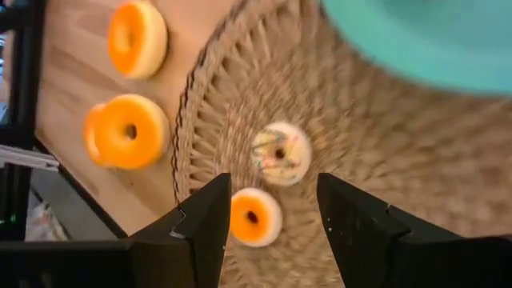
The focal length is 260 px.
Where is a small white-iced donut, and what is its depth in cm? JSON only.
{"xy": [282, 145], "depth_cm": 19.2}
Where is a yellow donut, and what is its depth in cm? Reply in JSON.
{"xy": [138, 30], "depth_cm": 26.7}
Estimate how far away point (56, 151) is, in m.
0.45
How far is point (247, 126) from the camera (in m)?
0.23
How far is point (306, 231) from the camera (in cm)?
20.8
